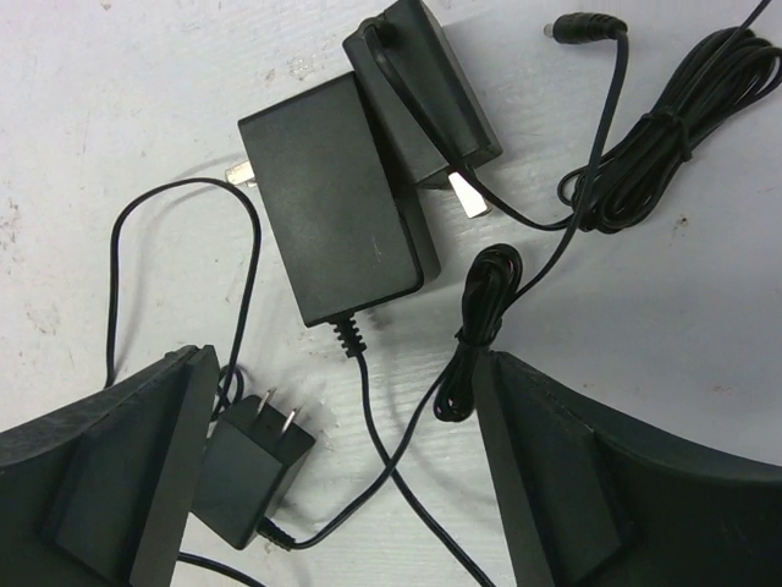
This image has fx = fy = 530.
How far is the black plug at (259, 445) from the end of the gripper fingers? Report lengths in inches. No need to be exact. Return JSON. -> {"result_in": 3}
